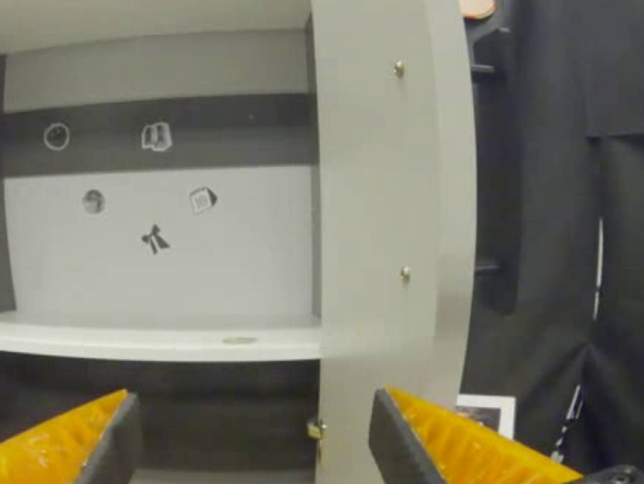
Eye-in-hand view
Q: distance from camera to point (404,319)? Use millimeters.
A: I'd estimate 203 millimeters.
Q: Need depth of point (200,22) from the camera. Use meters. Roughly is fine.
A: I'd say 0.56 meters.
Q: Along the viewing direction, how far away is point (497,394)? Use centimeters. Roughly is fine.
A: It's roughly 103 centimeters from the lens.
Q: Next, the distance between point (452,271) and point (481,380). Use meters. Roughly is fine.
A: Roughly 0.99 meters in a straight line.
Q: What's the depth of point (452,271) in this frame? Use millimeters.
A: Depth: 163 millimeters.
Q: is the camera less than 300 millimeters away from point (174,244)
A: No
